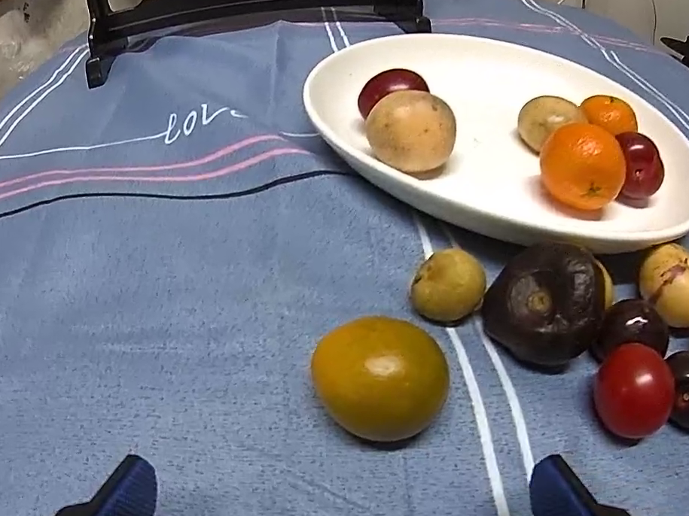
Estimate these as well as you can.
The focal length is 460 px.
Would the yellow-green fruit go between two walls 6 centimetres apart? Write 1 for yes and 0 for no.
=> 1
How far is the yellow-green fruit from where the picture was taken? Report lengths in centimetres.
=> 12.7
